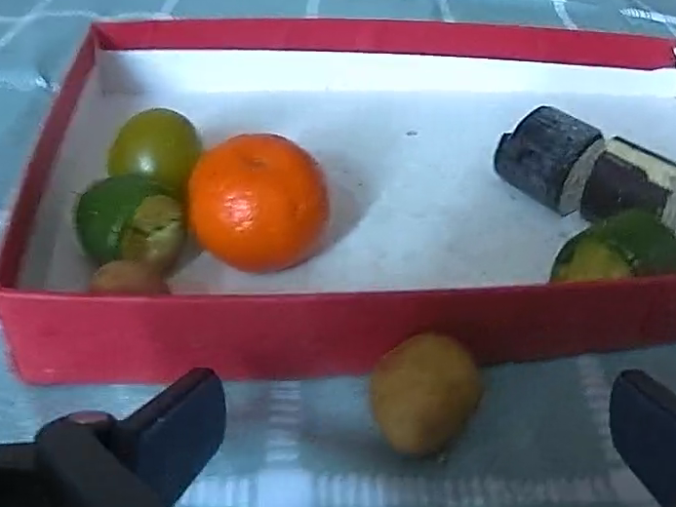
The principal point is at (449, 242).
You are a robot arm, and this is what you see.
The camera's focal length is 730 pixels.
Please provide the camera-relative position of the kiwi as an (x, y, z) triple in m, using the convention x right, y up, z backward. (0.001, -0.044, -0.165)
